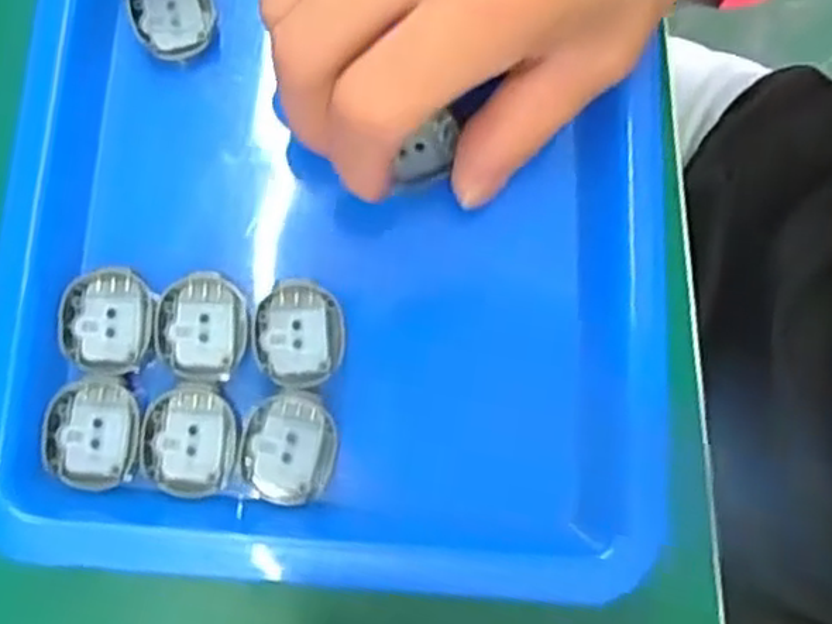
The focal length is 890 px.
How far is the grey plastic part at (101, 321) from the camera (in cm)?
24.4
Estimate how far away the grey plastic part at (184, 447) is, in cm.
23.8
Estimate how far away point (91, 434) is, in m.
0.236
